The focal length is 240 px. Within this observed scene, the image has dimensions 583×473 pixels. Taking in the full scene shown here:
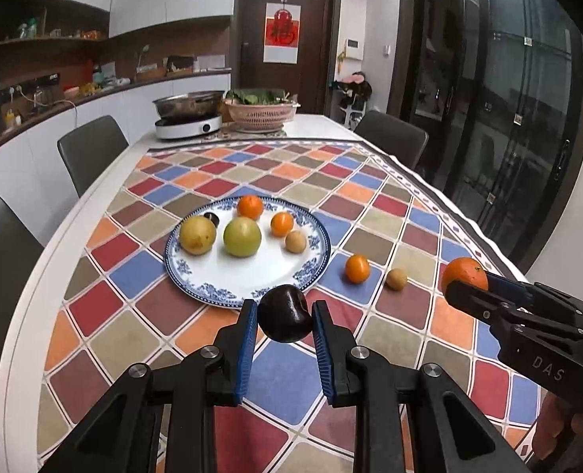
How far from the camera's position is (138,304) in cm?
23.0

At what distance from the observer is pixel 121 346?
0.611ft

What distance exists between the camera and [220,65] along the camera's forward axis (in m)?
1.625

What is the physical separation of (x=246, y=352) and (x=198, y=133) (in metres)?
0.772

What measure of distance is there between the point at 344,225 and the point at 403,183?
0.277 meters

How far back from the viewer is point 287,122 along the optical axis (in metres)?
0.959

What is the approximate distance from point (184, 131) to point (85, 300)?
2.044 ft

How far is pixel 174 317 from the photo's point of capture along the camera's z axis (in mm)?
225

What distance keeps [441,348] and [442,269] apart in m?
0.139

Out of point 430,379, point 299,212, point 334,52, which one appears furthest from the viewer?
point 334,52

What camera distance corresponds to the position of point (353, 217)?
40.0 cm

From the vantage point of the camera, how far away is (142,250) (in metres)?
0.300

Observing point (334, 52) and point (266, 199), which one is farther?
point (334, 52)

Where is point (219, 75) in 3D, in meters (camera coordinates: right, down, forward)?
(-0.543, -1.250, 1.519)

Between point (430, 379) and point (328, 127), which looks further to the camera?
point (328, 127)

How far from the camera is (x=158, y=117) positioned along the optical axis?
5.126 ft

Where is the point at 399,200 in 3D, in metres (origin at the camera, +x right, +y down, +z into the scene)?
(0.226, -0.077, 0.472)

